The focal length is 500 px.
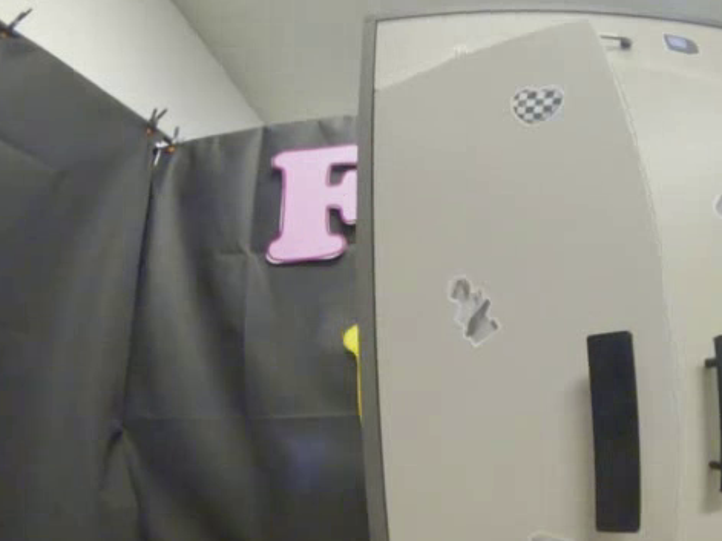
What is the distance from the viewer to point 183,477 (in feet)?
3.190

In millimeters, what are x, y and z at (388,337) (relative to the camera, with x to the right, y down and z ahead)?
(26, 74, 473)

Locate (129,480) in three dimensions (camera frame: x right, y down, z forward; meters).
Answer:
(-0.561, 0.519, 0.955)

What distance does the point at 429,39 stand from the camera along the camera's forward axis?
606 millimetres

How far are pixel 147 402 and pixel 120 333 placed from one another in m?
0.197

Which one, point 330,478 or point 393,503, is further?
point 330,478

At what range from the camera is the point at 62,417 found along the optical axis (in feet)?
2.760

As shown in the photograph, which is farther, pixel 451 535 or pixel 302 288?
pixel 302 288

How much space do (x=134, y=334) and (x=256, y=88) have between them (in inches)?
94.62

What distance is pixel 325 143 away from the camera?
4.287 feet

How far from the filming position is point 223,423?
102.2cm

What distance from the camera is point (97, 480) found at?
86.2 cm

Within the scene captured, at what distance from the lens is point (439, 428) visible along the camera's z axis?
42.1 cm

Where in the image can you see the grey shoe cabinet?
(518,40)

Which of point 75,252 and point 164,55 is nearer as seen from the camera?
point 75,252

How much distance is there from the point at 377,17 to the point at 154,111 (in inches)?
39.36

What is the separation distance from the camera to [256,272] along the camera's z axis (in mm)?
1170

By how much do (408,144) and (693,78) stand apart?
1.277 ft
